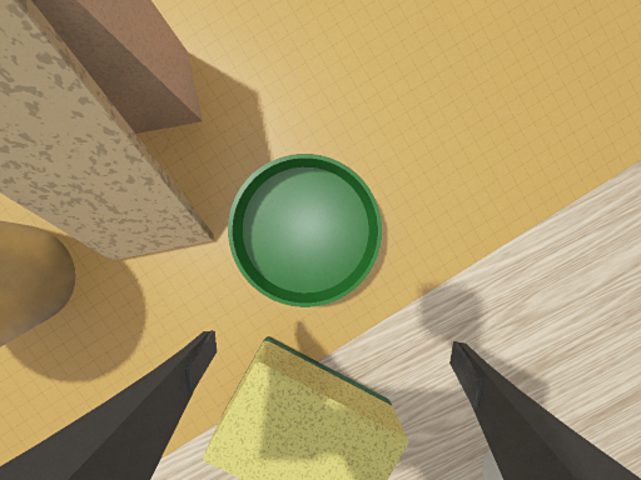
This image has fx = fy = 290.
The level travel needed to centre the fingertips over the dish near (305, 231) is 41 millimeters.
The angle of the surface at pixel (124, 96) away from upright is 0 degrees.
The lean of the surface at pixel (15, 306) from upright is 10 degrees.
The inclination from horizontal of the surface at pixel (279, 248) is 0 degrees.
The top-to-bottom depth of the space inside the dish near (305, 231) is 17 millimeters.
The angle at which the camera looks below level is 86 degrees.
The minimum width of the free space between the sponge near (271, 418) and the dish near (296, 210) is 27 millimeters.
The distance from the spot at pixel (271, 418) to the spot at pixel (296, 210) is 111 millimeters.
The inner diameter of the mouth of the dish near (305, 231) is 79 millimeters.
